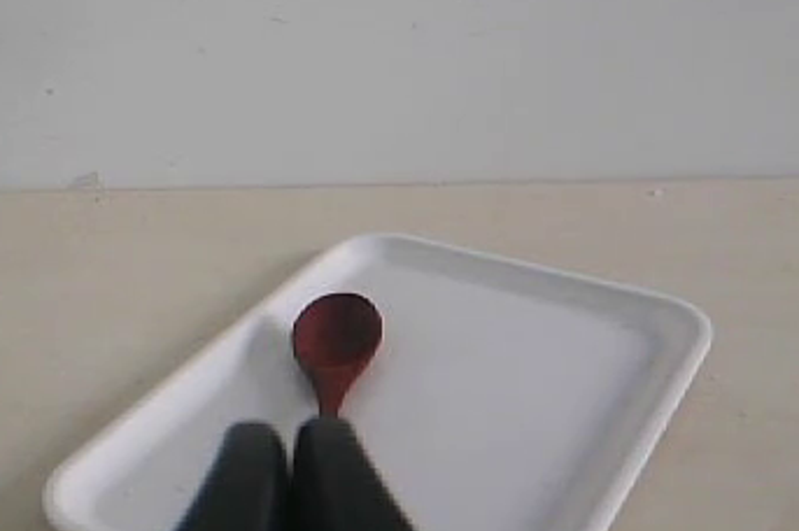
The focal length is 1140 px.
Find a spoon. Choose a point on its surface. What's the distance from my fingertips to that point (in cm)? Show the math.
Where the fingertips would meet: pixel (290, 499), depth ≈ 12.0 cm
Spoon: pixel (336, 334), depth ≈ 52.6 cm
Forward = object depth - fingertip depth = 52.6 - 12.0 = 40.6 cm
Right of the fingertips ≈ 1.9 cm
Down from the fingertips ≈ 3.2 cm
Distance = sqrt(forward^2 + right^2 + down^2) = sqrt(40.6^2 + 1.9^2 + 3.2^2) = 40.8 cm
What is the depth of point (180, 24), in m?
0.68
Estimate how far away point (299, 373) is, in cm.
52.3
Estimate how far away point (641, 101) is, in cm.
66.2
